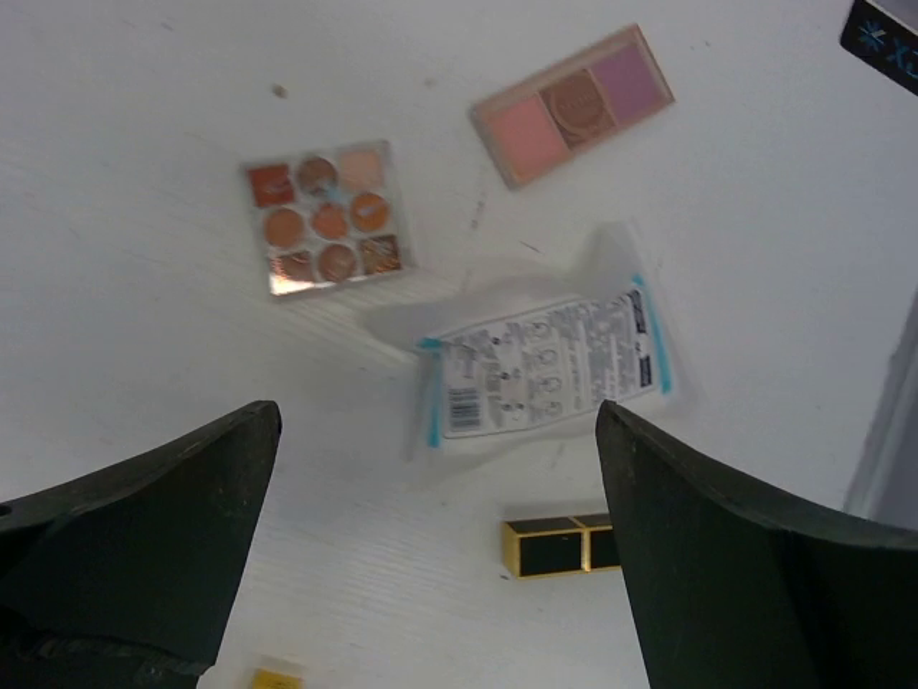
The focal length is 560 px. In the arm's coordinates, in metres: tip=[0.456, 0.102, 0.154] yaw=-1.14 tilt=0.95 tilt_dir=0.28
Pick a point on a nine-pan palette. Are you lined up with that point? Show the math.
Nine-pan palette: pixel (327, 218)
Going straight down, the gripper lands at: (391, 397)
Offset right in the image ≈ -0.032 m
Offset up in the image ≈ 0.085 m
Image right, in the arm's axes = (cos(yaw), sin(yaw)) = (cos(-1.14), sin(-1.14)) = (0.418, -0.909)
Image up, in the arm's axes = (-sin(yaw), cos(yaw)) = (0.909, 0.418)
Move = offset right × image right + offset up × image up = -0.032 × (0.418, -0.909) + 0.085 × (0.909, 0.418) = (0.064, 0.065) m
Goal = tip + move = (0.456, 0.102) + (0.064, 0.065) = (0.520, 0.167) m
Length of the move = √(0.064² + 0.065²) = 0.091 m
Lined up (within 0.02 m)? 0.091 ≥ 0.02, so no
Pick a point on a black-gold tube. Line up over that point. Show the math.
Black-gold tube: pixel (567, 543)
Going straight down, the gripper lands at: (391, 397)
Offset right in the image ≈ 0.086 m
Offset up in the image ≈ -0.071 m
Image right, in the arm's axes = (cos(yaw), sin(yaw)) = (cos(-1.14), sin(-1.14)) = (0.418, -0.909)
Image up, in the arm's axes = (-sin(yaw), cos(yaw)) = (0.909, 0.418)
Move = offset right × image right + offset up × image up = 0.086 × (0.418, -0.909) + (-0.071) × (0.909, 0.418) = (-0.029, -0.108) m
Goal = tip + move = (0.456, 0.102) + (-0.029, -0.108) = (0.427, -0.006) m
Length of the move = √((-0.029)² + (-0.108)²) = 0.112 m
Lined up before the move (within 0.02 m)? 0.112 ≥ 0.02, so no
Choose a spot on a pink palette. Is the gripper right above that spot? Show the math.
Pink palette: pixel (574, 105)
Going straight down, the gripper lands at: (391, 397)
Offset right in the image ≈ 0.092 m
Offset up in the image ≈ 0.152 m
Image right, in the arm's axes = (cos(yaw), sin(yaw)) = (cos(-1.14), sin(-1.14)) = (0.418, -0.909)
Image up, in the arm's axes = (-sin(yaw), cos(yaw)) = (0.909, 0.418)
Move = offset right × image right + offset up × image up = 0.092 × (0.418, -0.909) + 0.152 × (0.909, 0.418) = (0.177, -0.020) m
Goal = tip + move = (0.456, 0.102) + (0.177, -0.020) = (0.633, 0.082) m
Length of the move = √(0.177² + (-0.020)²) = 0.178 m
Lined up (within 0.02 m)? 0.178 ≥ 0.02, so no
